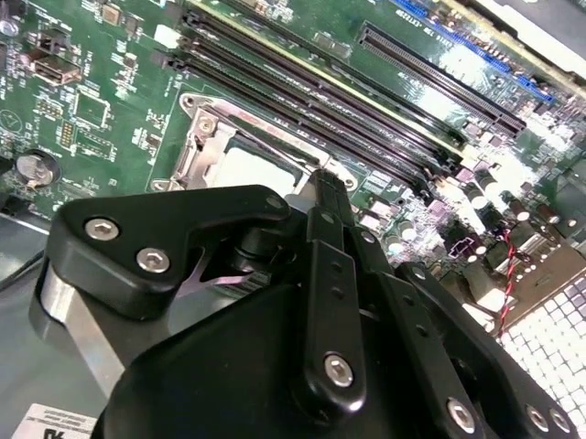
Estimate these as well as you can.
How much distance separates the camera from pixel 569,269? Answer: around 186 millimetres
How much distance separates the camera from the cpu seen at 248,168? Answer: around 192 millimetres
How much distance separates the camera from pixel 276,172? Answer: around 192 millimetres
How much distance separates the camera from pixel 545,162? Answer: around 187 millimetres
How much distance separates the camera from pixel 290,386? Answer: around 64 millimetres
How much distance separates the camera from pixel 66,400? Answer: around 169 millimetres
